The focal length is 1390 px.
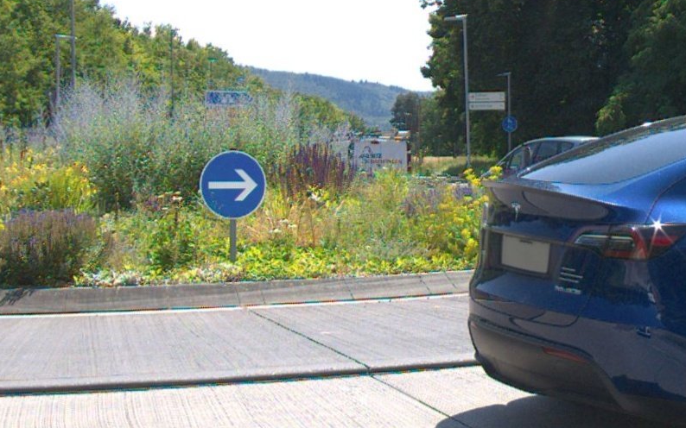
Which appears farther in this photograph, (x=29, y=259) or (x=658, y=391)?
(x=29, y=259)

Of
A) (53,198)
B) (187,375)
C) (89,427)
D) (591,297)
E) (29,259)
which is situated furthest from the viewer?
(53,198)

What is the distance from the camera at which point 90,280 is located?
1156 centimetres

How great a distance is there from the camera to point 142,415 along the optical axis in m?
7.61

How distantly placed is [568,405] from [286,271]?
6150mm

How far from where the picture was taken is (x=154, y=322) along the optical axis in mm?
10597

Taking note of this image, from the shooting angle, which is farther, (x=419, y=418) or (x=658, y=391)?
(x=419, y=418)

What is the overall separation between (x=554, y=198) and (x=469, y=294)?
2.16 ft

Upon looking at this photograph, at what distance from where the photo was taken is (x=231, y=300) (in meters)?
11.5

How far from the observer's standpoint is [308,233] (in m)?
14.0

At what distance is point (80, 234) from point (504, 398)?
19.8 feet

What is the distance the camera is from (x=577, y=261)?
612cm

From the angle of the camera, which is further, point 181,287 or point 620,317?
point 181,287

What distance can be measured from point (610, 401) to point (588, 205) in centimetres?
83

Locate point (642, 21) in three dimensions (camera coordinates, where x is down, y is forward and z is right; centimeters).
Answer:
(-700, 5213, 1140)

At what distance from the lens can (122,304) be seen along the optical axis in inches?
444

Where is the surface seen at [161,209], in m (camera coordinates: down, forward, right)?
(-0.06, 15.21, -1.92)

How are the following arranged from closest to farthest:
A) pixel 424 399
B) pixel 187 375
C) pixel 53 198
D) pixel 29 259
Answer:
pixel 424 399 < pixel 187 375 < pixel 29 259 < pixel 53 198

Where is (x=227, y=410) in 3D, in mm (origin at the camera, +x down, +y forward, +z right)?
(1023, 7824, -624)

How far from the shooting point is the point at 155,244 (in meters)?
13.5

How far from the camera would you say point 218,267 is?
12283 millimetres

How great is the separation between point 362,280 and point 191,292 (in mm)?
1750

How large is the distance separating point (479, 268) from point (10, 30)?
7580 centimetres
